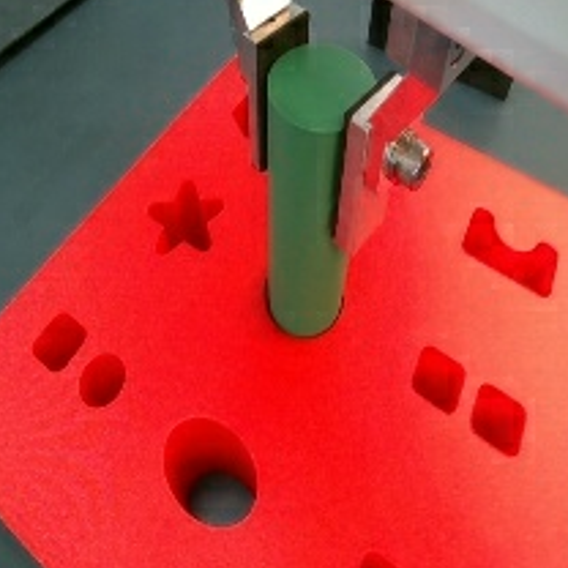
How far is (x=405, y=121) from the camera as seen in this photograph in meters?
0.11

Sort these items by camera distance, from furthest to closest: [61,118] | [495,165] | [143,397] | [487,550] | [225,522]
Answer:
[61,118]
[495,165]
[225,522]
[143,397]
[487,550]

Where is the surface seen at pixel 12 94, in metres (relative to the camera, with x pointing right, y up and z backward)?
(-0.208, 0.109, -0.323)

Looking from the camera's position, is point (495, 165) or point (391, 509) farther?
point (495, 165)

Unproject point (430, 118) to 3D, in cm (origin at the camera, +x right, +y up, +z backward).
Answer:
(11.1, 9.4, -32.1)

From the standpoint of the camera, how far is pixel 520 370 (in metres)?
0.17

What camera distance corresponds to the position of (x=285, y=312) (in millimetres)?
174

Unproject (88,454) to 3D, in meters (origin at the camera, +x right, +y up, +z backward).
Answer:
(-0.072, -0.047, -0.158)

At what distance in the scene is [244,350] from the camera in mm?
177

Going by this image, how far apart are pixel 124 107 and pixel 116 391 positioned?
19.3 centimetres

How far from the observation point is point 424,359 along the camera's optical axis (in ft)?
0.60

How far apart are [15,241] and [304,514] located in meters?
0.22

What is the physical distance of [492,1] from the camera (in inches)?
2.58

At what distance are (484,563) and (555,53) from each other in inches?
5.09

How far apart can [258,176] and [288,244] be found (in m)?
0.08

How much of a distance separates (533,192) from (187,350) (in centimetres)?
18.4

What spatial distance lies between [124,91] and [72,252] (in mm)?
164

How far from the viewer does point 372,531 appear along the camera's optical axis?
0.15m

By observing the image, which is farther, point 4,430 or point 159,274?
point 159,274

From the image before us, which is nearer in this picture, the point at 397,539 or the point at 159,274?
the point at 397,539

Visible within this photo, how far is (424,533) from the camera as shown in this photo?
0.15m

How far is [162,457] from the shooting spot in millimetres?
158

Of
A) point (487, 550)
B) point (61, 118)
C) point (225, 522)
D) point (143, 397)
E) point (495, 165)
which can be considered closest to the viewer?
point (487, 550)
